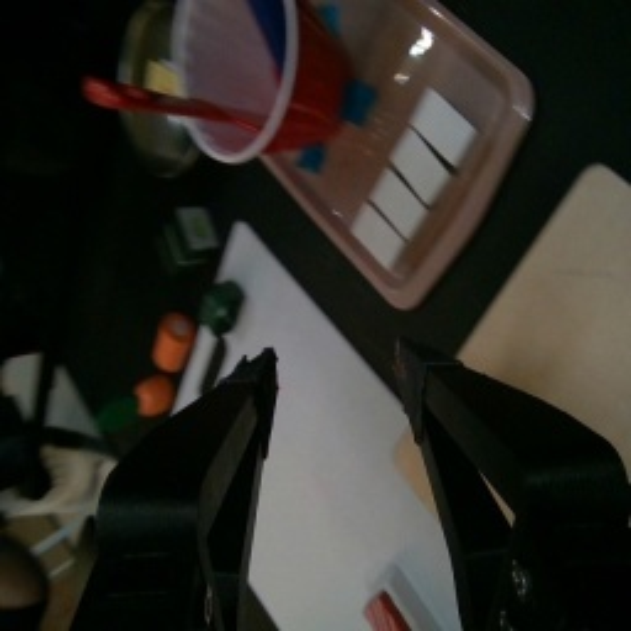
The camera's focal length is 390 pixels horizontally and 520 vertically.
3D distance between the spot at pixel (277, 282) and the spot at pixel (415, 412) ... 26.7 cm.
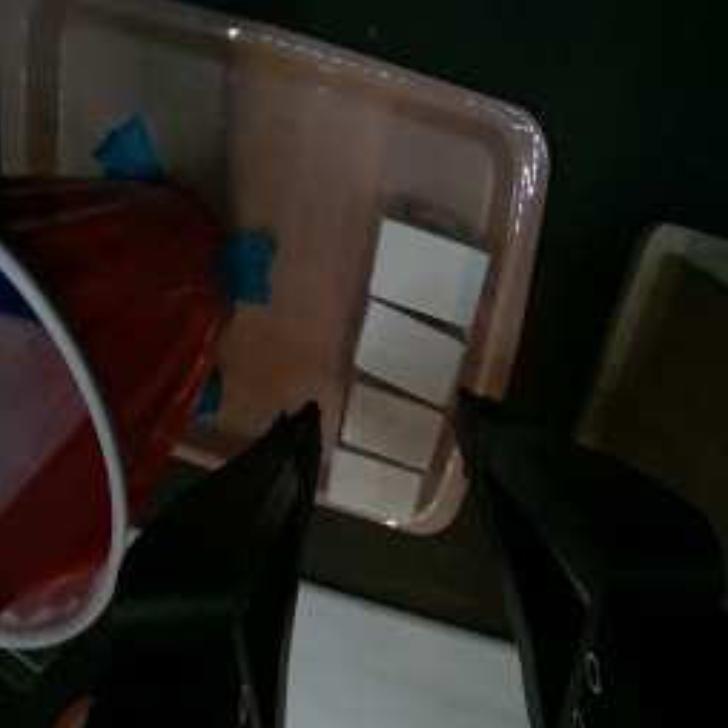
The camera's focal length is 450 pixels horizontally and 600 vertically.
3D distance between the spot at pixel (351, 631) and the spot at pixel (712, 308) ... 21.6 cm.
